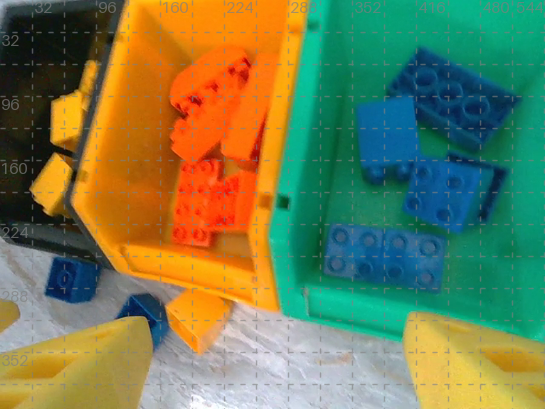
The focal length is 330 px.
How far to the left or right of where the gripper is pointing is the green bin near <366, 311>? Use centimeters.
4.5 cm to the right
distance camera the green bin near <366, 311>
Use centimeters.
approximately 16.2 cm
